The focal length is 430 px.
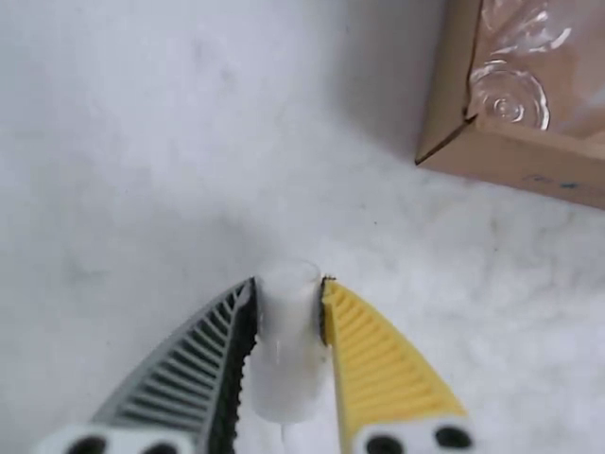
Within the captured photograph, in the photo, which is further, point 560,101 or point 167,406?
point 560,101

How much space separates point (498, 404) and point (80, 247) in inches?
6.60

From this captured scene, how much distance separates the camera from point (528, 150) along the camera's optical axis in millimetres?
110

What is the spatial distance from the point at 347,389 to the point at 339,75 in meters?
0.12

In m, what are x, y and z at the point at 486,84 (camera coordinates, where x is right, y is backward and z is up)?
(0.067, -0.158, 0.053)

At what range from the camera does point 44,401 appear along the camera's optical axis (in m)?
0.16

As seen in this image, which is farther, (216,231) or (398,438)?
(216,231)

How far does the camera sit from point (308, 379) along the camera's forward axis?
13.6cm

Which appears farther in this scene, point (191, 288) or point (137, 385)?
point (191, 288)

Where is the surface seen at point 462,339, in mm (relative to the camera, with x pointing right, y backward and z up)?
(58, -157, -40)

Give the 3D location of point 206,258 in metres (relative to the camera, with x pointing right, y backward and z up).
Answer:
(-0.038, -0.165, -0.012)

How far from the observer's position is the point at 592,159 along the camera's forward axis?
0.10 metres

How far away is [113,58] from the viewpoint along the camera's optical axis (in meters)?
0.18

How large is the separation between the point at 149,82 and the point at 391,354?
0.471 ft

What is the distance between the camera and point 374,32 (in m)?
0.17

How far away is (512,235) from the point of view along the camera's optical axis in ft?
0.53

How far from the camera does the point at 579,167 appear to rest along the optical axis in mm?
115

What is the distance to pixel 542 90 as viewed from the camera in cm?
15.8

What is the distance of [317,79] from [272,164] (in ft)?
0.13

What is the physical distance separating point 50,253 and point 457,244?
0.16m

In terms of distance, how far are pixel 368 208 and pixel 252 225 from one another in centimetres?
4.5
